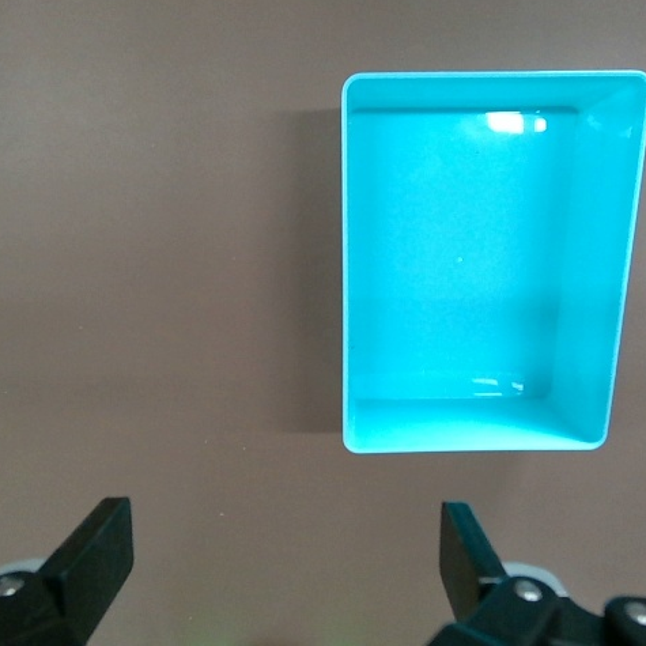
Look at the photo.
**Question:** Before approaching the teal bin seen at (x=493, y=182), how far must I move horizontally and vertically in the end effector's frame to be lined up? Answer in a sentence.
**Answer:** Move 18.1 cm to the right and 15.5 cm up.

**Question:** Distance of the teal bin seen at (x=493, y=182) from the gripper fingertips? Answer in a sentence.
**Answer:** The teal bin is 44.6 cm away.

